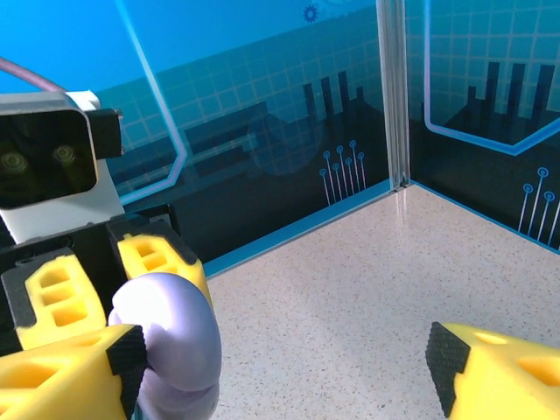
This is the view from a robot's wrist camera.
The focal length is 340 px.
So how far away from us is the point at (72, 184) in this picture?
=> Around 15.4 cm.
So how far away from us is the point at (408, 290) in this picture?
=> Around 59.1 cm.
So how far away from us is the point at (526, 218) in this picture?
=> Around 63.7 cm.
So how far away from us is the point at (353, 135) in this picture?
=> Around 82.6 cm.
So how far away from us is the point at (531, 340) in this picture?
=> Around 46.9 cm.
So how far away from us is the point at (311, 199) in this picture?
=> Around 85.3 cm.
